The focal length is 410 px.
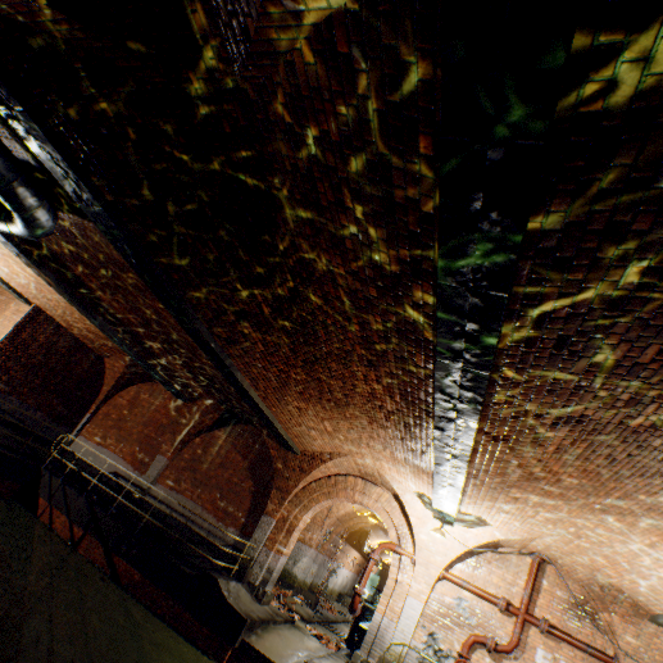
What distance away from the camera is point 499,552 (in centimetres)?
1143

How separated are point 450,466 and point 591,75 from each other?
6.14 meters

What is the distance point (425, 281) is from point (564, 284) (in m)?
1.12

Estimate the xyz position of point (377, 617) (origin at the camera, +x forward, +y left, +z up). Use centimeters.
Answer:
(1106, -129, -807)

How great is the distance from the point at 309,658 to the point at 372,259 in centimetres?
1081

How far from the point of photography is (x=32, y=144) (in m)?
4.87

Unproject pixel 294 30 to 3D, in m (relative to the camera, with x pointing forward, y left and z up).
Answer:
(2.81, 0.25, 1.95)

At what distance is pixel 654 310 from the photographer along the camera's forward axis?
3244 mm

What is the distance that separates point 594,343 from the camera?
12.2ft

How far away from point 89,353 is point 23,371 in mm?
2458

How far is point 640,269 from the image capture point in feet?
9.78

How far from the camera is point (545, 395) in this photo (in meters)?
4.61

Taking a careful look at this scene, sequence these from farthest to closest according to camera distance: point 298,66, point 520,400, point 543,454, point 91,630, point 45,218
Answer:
point 91,630 → point 45,218 → point 543,454 → point 520,400 → point 298,66

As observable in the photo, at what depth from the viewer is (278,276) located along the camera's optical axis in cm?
563

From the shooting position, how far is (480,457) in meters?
6.60

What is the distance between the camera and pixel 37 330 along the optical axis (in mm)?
14391

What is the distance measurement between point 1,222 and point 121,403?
11661mm

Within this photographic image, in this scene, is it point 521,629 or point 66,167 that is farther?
point 521,629

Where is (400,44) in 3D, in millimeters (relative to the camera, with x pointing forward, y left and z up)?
(2456, -384, 1610)

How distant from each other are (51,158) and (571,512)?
9738 millimetres

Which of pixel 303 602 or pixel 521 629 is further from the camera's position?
pixel 303 602

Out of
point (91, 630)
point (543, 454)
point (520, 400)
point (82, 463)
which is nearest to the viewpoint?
point (520, 400)

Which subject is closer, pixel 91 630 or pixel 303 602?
pixel 91 630
